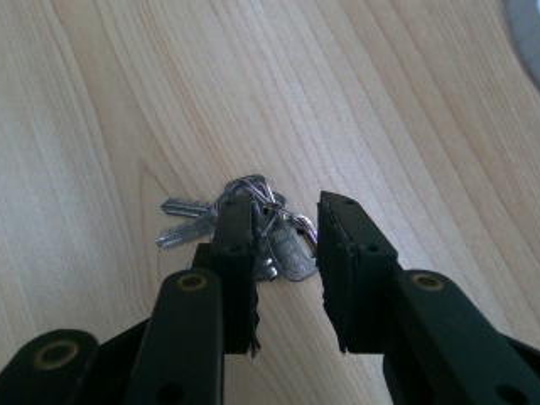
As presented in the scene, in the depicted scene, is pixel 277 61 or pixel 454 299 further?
pixel 277 61

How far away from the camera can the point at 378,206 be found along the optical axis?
0.156 m

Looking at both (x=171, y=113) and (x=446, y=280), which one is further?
(x=171, y=113)

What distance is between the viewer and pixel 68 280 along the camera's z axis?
15.0 cm

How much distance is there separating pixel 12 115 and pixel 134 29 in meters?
0.067

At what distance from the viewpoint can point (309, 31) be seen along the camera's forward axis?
166 millimetres

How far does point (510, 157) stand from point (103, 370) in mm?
170

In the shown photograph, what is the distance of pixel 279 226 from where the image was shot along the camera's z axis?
0.485 feet

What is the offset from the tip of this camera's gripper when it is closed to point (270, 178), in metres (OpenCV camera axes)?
(-0.004, -0.017, 0.044)

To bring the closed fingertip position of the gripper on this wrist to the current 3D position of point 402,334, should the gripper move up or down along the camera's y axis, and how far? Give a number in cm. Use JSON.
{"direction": "down", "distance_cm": 1.9}

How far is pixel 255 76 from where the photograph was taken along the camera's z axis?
6.41 inches

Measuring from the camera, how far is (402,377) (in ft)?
0.226

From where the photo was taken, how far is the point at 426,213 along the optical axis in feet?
0.510

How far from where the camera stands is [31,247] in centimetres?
15.2

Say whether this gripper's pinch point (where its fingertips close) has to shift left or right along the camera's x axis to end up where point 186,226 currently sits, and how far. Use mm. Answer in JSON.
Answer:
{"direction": "left", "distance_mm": 39}

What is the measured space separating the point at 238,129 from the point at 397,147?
0.225ft

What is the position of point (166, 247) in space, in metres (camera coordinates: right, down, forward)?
(-0.043, 0.019, 0.152)

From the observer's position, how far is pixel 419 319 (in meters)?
0.061

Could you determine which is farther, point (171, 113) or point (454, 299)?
point (171, 113)

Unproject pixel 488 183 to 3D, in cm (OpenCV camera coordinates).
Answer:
(9.2, -0.8, 15.7)

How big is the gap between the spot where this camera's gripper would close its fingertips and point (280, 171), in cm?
4.9

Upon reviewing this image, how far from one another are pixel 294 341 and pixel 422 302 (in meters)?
0.093

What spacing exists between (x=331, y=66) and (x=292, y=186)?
0.057 metres

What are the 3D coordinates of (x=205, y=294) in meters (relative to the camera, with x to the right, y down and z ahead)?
(-0.012, 0.017, 0.067)

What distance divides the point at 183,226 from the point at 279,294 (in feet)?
0.159
